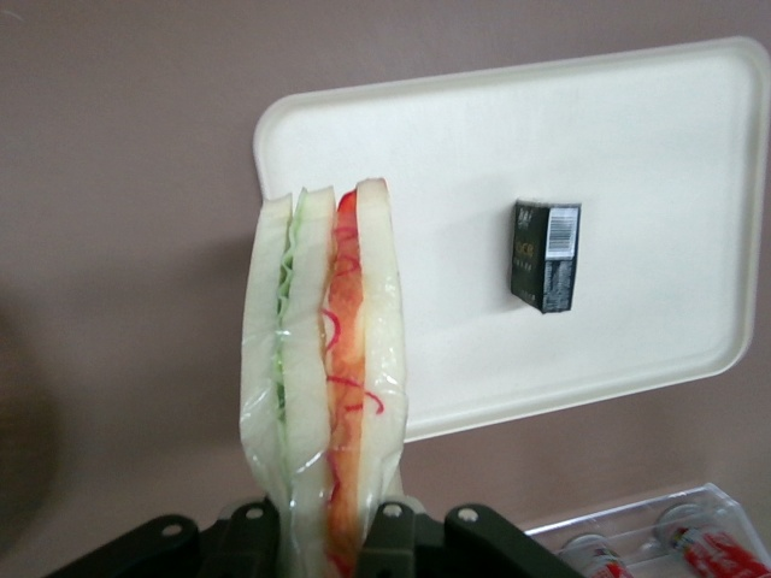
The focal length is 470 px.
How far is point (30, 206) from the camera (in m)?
0.306
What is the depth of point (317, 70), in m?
0.311
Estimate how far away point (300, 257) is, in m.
0.142
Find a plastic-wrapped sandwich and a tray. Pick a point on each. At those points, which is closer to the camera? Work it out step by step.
Plastic-wrapped sandwich: pixel (323, 361), depth ≈ 12.5 cm
Tray: pixel (675, 133), depth ≈ 35.6 cm
Comparison: 12.5 < 35.6
Closer: plastic-wrapped sandwich
